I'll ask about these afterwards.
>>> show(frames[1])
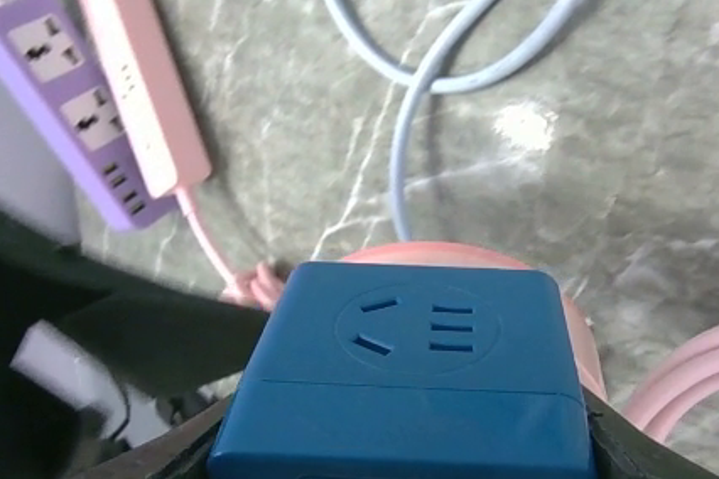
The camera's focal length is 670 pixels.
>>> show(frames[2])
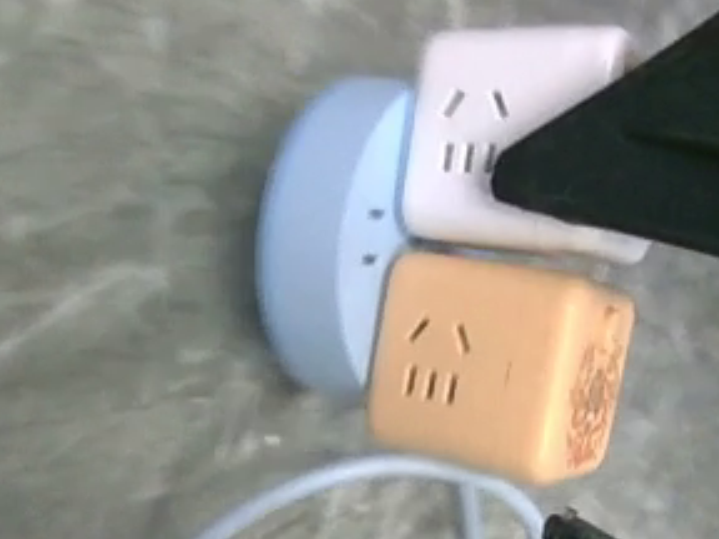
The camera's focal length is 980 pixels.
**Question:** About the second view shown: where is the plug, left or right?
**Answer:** Right.

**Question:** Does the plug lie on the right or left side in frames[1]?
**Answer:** Left.

